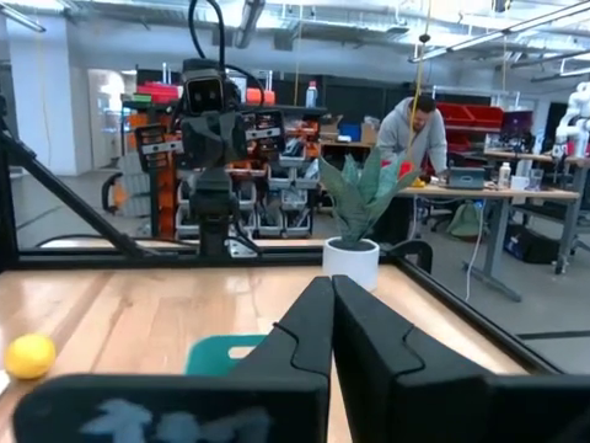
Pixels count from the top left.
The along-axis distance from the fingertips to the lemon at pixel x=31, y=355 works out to 224 mm.
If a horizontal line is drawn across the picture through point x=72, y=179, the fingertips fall below it.
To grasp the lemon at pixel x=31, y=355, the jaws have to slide left.
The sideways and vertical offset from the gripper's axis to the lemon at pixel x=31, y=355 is 268 mm to the left and 205 mm down.
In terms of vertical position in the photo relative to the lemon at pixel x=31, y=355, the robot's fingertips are further up.
